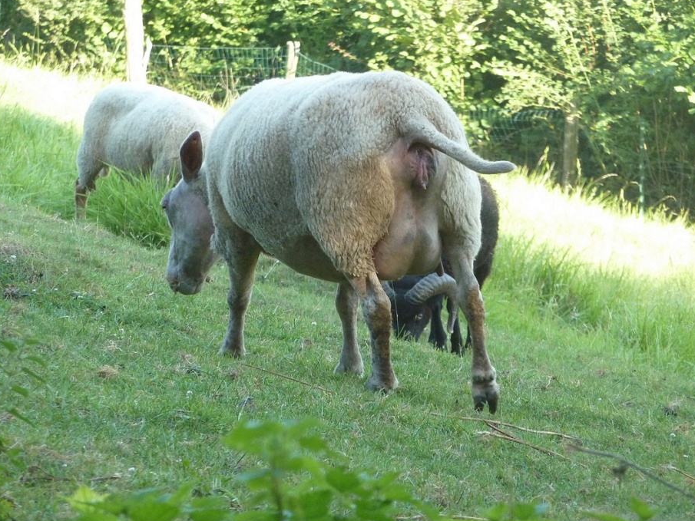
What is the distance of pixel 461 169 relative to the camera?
10.3 metres

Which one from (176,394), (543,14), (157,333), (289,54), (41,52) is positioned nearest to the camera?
(176,394)

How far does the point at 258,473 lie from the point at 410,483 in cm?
466

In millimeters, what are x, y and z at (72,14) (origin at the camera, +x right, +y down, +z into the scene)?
(-6992, -6270, 49782)

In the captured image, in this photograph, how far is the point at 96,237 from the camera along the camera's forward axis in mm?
19470

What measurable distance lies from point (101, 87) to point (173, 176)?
17.1 meters

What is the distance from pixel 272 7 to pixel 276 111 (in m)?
39.3

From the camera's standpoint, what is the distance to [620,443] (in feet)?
35.3

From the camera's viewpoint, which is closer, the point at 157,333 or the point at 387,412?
the point at 387,412

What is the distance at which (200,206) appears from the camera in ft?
45.0

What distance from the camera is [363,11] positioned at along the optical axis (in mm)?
42715

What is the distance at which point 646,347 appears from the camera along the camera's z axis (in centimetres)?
2075

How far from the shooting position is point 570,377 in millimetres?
15476

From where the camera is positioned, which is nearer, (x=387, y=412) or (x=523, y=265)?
(x=387, y=412)

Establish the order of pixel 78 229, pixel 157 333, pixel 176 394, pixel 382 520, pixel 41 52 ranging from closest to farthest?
pixel 382 520
pixel 176 394
pixel 157 333
pixel 78 229
pixel 41 52

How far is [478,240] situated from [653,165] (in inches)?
1144

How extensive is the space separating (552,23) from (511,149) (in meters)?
3.15

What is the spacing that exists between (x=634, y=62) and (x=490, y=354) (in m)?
23.3

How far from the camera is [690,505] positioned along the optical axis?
828 centimetres

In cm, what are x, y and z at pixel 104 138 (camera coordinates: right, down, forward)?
(-291, -146, 2342)

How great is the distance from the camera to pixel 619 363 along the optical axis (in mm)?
18187

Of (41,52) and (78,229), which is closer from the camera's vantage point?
(78,229)

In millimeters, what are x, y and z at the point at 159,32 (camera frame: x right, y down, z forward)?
(-4953, -6005, 51531)
